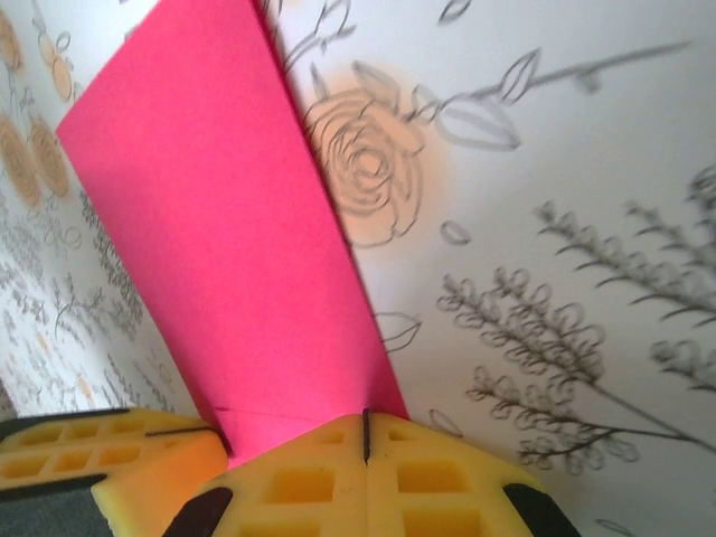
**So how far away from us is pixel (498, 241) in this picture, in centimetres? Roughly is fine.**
6

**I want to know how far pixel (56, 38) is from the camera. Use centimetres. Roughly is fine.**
13

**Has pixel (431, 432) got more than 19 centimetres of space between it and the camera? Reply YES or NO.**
NO.

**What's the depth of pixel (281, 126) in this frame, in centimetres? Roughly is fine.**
8

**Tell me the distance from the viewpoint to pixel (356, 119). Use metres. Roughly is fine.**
0.07

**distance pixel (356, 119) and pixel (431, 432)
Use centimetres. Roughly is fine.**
6

